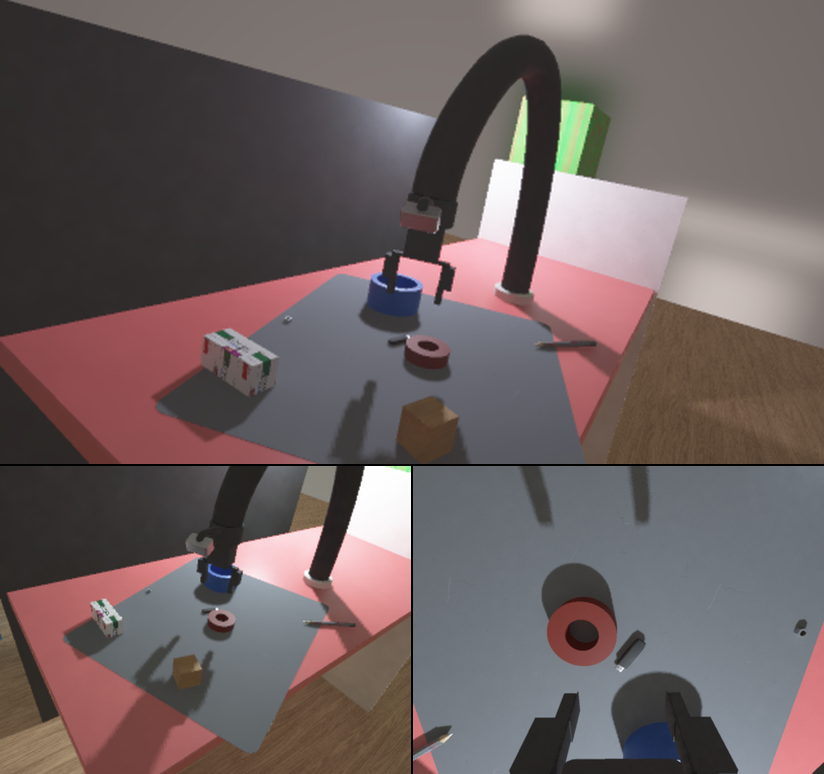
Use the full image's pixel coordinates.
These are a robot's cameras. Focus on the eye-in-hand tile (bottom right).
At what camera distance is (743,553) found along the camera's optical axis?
193 millimetres

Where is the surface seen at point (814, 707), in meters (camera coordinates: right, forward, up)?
(0.228, 0.249, -0.102)

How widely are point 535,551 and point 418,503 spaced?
0.103 meters

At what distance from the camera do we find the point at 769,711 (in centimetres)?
25.0

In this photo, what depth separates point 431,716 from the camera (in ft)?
0.844

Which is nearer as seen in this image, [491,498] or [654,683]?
[491,498]

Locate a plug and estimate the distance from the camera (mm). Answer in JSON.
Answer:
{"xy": [630, 654], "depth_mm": 220}

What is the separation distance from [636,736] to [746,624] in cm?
17.6

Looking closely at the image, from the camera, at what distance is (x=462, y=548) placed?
7.62 inches

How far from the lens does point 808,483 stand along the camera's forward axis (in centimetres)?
17.4

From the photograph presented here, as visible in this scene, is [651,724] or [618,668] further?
[651,724]

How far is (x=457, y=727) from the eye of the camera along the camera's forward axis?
0.862 ft

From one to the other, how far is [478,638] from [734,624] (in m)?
0.264

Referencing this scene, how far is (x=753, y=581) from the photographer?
0.201 m

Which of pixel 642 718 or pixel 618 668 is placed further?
pixel 642 718

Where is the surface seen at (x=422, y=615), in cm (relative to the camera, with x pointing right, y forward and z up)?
(-19.8, 21.5, 0.4)

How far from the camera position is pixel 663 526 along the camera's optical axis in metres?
0.186

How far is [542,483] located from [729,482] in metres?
0.154
